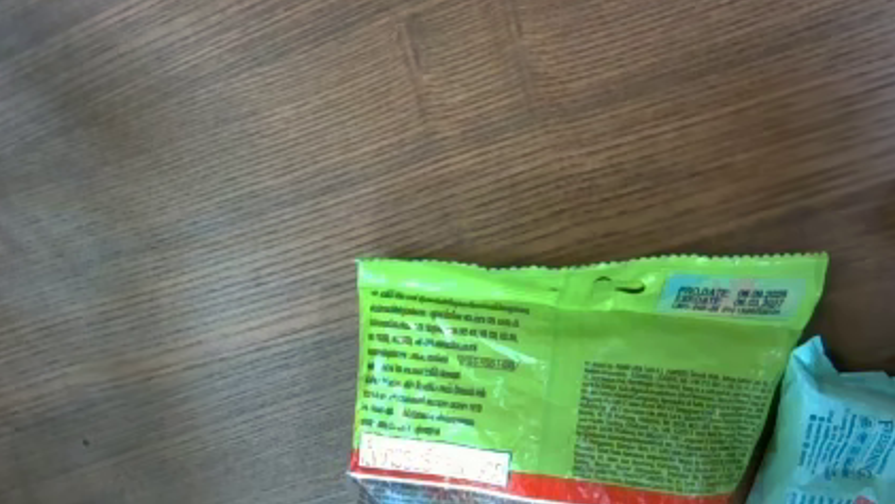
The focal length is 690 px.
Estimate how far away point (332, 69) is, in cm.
24.6
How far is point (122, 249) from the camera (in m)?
0.266
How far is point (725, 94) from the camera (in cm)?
22.9
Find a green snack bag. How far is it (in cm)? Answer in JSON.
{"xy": [570, 385], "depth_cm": 22.0}
